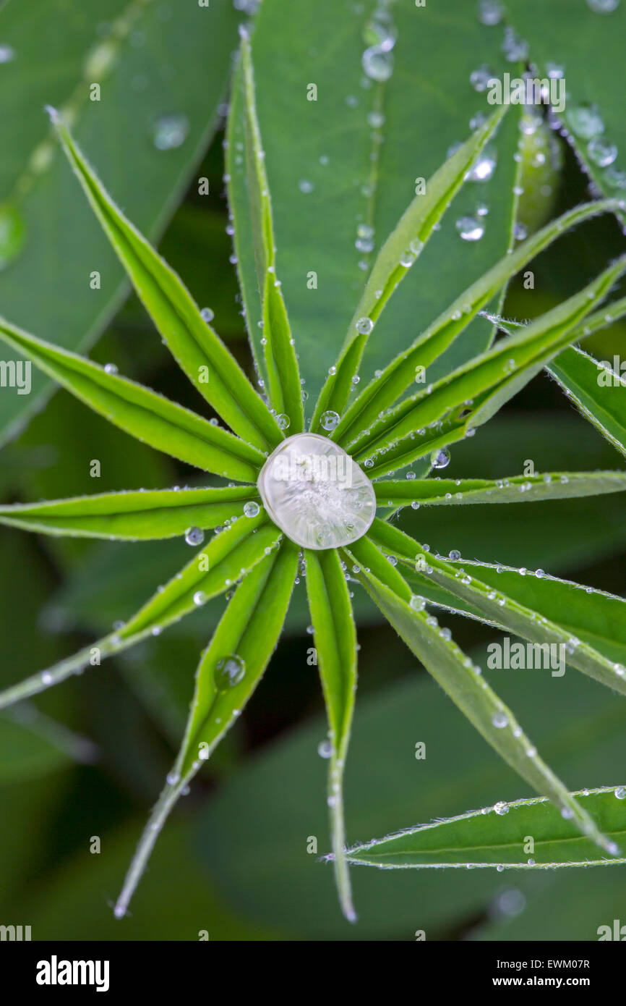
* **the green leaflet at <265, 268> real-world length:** 4.2 centimetres.
